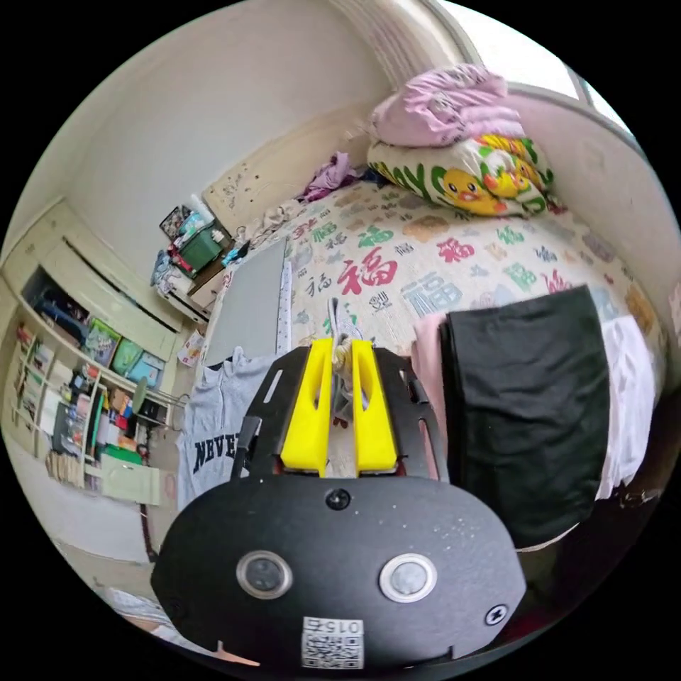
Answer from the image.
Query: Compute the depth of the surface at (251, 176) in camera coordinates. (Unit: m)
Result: 1.431m.
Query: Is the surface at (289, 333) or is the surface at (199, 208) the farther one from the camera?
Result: The surface at (199, 208).
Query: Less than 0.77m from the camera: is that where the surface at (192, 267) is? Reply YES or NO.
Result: NO.
